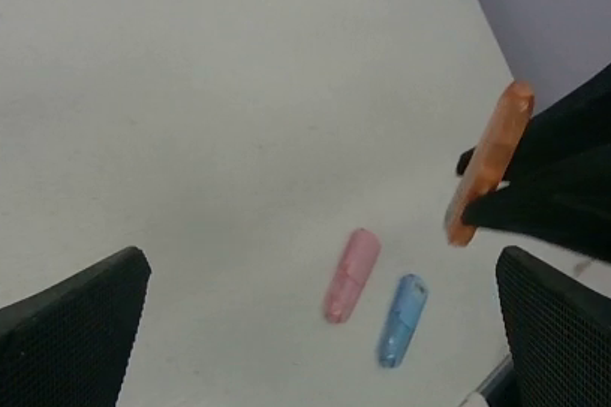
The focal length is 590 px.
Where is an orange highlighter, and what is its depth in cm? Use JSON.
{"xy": [491, 156], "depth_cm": 24.7}
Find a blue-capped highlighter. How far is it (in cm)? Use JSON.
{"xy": [408, 304], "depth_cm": 48.9}
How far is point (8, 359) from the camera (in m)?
0.09
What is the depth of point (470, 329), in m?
0.55
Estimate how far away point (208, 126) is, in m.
0.43
